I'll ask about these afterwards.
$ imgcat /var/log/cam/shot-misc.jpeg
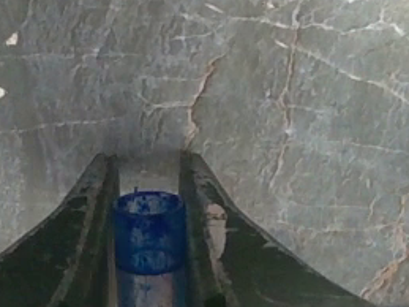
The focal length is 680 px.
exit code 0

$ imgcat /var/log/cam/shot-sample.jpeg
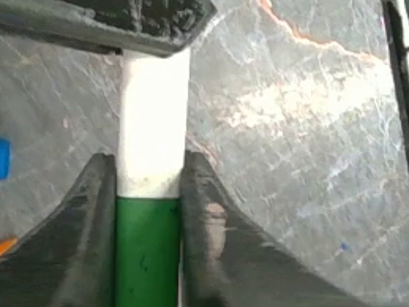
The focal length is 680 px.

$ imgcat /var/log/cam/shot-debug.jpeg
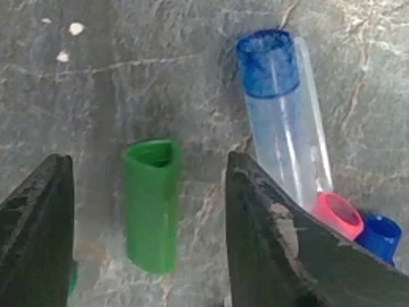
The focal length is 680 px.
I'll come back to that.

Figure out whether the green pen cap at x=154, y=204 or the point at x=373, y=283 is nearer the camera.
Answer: the point at x=373, y=283
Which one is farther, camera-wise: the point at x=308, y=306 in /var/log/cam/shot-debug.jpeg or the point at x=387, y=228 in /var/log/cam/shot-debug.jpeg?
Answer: That would be the point at x=387, y=228 in /var/log/cam/shot-debug.jpeg.
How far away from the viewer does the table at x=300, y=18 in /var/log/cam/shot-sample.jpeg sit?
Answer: Looks like 11.1in.
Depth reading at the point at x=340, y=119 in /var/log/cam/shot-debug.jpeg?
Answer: Roughly 6.0in from the viewpoint.
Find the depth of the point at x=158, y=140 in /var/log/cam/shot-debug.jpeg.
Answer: Around 6.1in.
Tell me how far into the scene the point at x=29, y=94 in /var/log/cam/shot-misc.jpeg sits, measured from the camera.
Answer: Around 5.6in.
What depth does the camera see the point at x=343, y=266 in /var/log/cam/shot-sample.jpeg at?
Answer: I'd say 12.3in.
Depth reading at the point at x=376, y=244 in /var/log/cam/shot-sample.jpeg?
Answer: Roughly 12.2in from the viewpoint.
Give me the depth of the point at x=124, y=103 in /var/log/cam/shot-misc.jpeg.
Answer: Maybe 5.6in.
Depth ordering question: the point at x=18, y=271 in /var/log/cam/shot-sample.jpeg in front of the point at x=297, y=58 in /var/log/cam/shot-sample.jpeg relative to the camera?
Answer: yes
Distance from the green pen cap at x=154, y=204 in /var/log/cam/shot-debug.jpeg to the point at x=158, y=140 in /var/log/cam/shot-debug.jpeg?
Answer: About 0.6in, straight-line.
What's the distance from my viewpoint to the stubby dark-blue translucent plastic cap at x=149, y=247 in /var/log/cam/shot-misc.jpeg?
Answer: Maybe 4.7in.
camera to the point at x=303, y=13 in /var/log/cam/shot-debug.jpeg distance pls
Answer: I'd say 5.5in.
